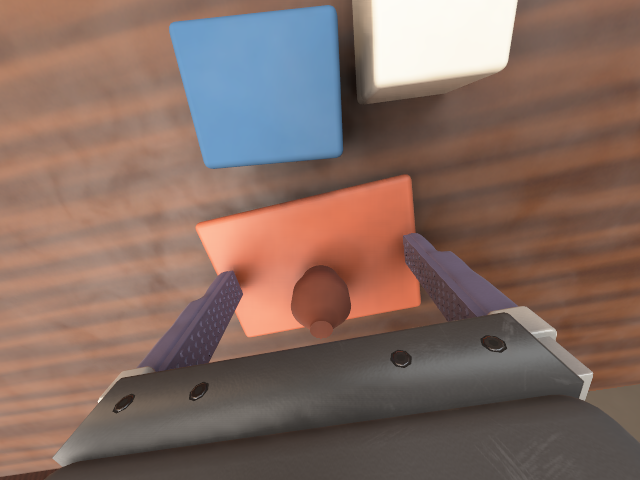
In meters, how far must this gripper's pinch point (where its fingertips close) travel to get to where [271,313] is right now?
0.057

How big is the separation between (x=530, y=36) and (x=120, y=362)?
364mm

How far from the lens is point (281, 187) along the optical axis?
146mm

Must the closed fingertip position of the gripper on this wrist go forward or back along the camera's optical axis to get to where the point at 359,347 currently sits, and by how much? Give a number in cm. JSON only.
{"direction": "back", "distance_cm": 9.3}

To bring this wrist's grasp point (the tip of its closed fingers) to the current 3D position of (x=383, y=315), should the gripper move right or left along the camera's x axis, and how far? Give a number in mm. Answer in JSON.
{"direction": "right", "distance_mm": 52}

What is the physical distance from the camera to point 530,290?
0.581 ft

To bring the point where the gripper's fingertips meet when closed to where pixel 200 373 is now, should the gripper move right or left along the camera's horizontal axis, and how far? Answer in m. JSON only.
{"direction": "left", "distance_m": 0.032}

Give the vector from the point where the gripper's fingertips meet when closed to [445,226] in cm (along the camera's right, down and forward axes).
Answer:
(8.6, -2.6, 0.5)

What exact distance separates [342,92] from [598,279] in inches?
9.08

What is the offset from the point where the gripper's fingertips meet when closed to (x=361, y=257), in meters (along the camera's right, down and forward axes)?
(0.029, -0.005, 0.004)

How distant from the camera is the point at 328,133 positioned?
0.093 metres

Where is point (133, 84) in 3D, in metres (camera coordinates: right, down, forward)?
(-0.100, -0.084, 0.124)

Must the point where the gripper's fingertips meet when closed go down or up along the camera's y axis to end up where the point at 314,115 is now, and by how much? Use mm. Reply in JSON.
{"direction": "up", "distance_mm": 66}

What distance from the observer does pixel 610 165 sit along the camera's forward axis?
0.465ft

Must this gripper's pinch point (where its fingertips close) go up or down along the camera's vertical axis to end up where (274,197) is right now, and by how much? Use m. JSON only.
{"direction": "up", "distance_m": 0.044}

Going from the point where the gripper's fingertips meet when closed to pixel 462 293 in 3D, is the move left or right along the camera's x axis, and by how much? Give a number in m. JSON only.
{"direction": "right", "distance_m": 0.054}

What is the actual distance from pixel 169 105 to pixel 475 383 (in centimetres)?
17.4

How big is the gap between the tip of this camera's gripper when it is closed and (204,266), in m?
0.084

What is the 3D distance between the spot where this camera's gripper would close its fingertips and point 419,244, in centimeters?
6.3

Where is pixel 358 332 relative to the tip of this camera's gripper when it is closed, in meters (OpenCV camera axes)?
(0.033, 0.060, 0.040)
